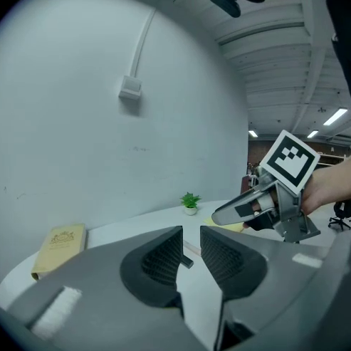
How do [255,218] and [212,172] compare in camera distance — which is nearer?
[255,218]

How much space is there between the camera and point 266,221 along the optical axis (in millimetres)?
139

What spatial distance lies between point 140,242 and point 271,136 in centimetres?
668.4

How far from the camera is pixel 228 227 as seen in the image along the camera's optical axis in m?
0.366

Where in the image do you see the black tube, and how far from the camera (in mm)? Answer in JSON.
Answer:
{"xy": [186, 262], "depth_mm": 234}

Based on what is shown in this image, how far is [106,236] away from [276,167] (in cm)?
52.2

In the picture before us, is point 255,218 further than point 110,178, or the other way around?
point 110,178

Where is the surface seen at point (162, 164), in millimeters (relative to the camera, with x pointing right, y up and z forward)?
(-69, 57, 576)

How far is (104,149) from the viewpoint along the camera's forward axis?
1.282 ft

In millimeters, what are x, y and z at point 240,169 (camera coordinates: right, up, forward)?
(1036, 93, 1505)

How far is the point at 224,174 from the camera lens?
1095 millimetres

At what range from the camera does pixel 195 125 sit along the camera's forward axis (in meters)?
0.702

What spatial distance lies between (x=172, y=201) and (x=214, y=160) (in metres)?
0.542

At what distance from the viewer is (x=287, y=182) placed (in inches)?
3.50

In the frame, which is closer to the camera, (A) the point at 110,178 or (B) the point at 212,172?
(A) the point at 110,178

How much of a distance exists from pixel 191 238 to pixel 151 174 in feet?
1.143

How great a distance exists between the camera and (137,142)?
0.474 meters

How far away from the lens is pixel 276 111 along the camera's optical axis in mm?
2268
